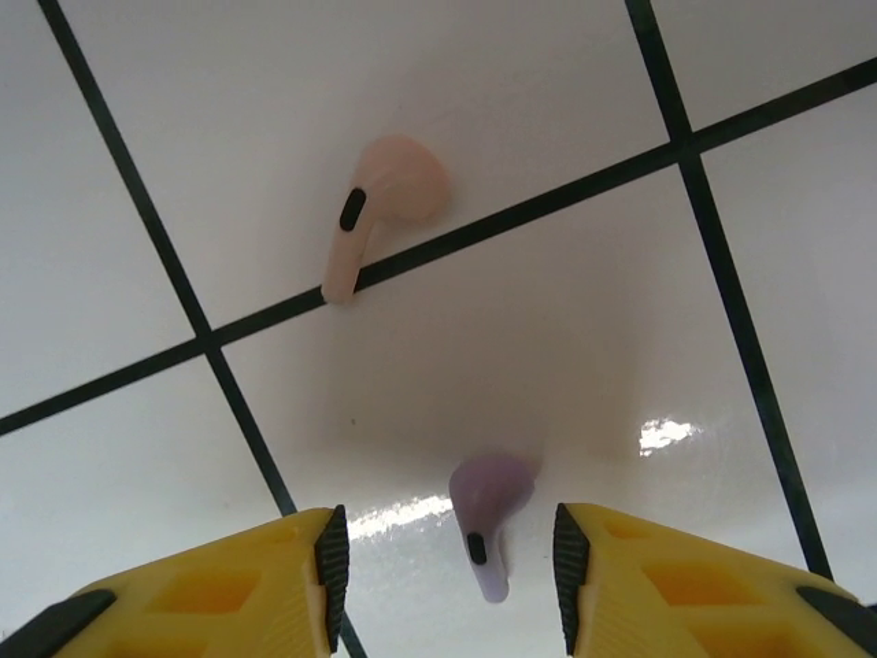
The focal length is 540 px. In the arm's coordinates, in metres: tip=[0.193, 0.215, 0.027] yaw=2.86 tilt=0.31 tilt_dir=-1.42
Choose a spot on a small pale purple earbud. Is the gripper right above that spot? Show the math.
Small pale purple earbud: at (491, 485)
Spot straight below the gripper: (461, 484)
Offset right in the image ≈ 0.006 m
Offset up in the image ≈ 0.000 m
Image right, in the arm's axes = (cos(yaw), sin(yaw)) = (cos(2.86), sin(2.86)) = (-0.961, 0.278)
Image up, in the arm's axes = (-sin(yaw), cos(yaw)) = (-0.278, -0.961)
Move = offset right × image right + offset up × image up = 0.006 × (-0.961, 0.278) + 0.000 × (-0.278, -0.961) = (-0.006, 0.002) m
Goal = tip + move = (0.193, 0.215) + (-0.006, 0.002) = (0.187, 0.217) m
Length of the move = √((-0.006)² + 0.002²) = 0.006 m
Lined up (within 0.02 m)? 0.006 < 0.02, so yes
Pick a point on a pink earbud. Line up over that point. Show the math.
Pink earbud: at (400, 181)
Spot straight below the gripper: (461, 484)
Offset right in the image ≈ -0.010 m
Offset up in the image ≈ 0.061 m
Image right, in the arm's axes = (cos(yaw), sin(yaw)) = (cos(2.86), sin(2.86)) = (-0.961, 0.278)
Image up, in the arm's axes = (-sin(yaw), cos(yaw)) = (-0.278, -0.961)
Move = offset right × image right + offset up × image up = -0.010 × (-0.961, 0.278) + 0.061 × (-0.278, -0.961) = (-0.007, -0.061) m
Goal = tip + move = (0.193, 0.215) + (-0.007, -0.061) = (0.186, 0.154) m
Length of the move = √((-0.007)² + (-0.061)²) = 0.061 m
Already lined up (within 0.02 m)? 0.061 ≥ 0.02, so no
